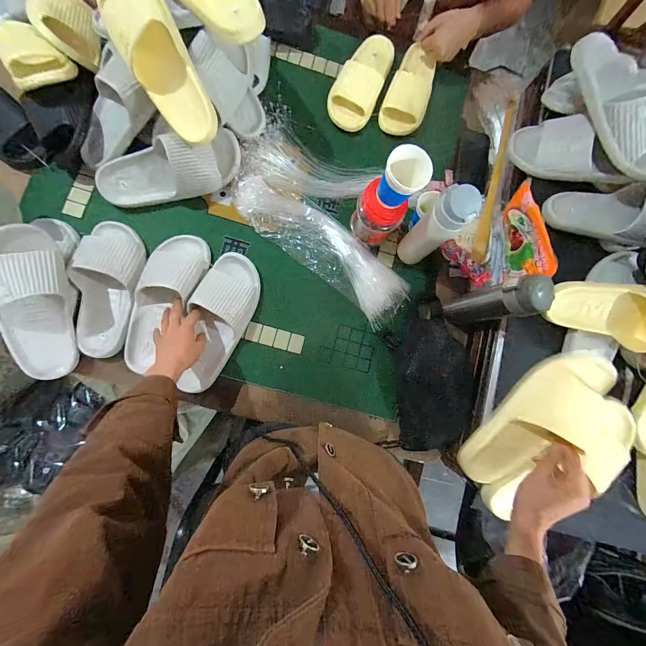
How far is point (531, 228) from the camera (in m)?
0.512
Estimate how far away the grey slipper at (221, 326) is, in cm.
59.5
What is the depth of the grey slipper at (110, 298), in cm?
57.6
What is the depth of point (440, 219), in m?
0.544
